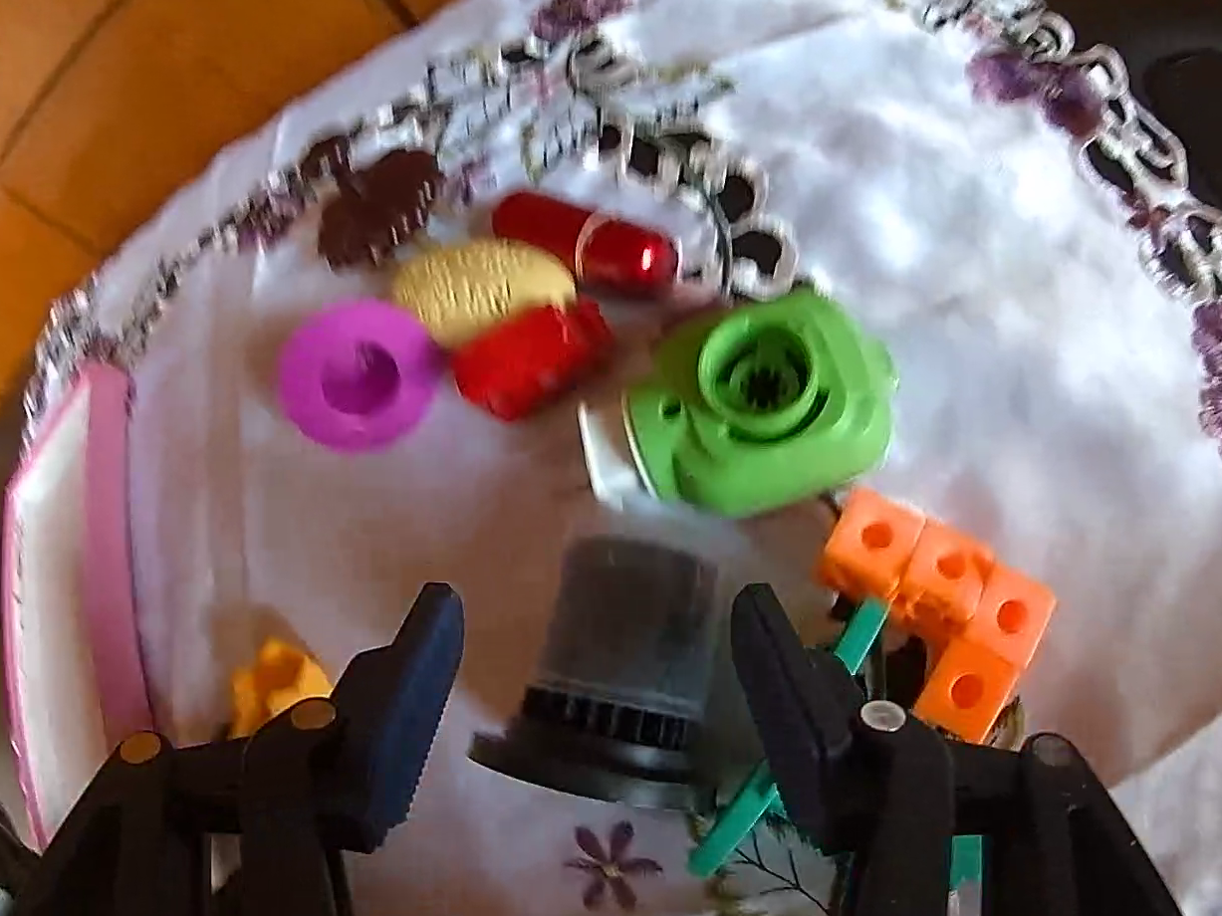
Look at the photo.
- Out of the orange holed block @ 865,557 and the green plug-shaped toy, which is bigger in real life?
= green plug-shaped toy
- To bring the orange holed block @ 865,557 to the red cylinder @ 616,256, should the robot move it toward the left or the right side of the image?
= left
- in terms of distance from the camera, is the red cylinder farther or closer than the orange holed block @ 865,557?
= farther
- Tell me whether the green plug-shaped toy needs to go down or up in the image to reach the red cylinder.
= up
- To get the red cylinder onto the orange holed block @ 865,557, is the required image direction down or up?
= down
